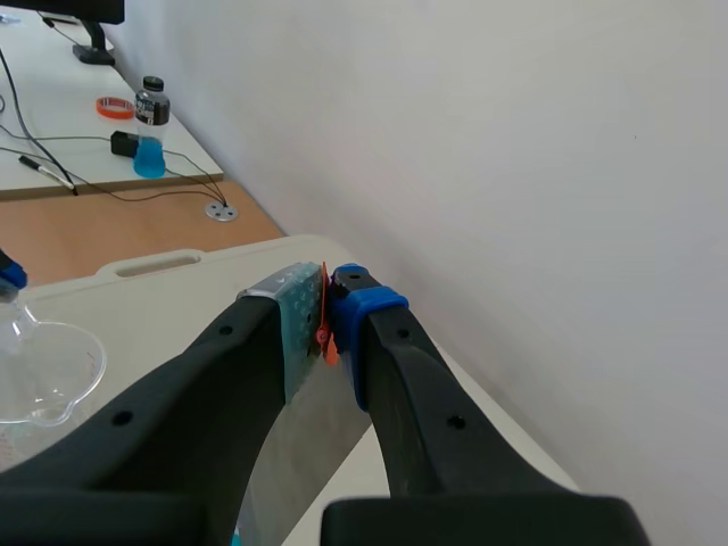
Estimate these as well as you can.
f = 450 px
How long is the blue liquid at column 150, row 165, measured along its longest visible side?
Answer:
89 mm
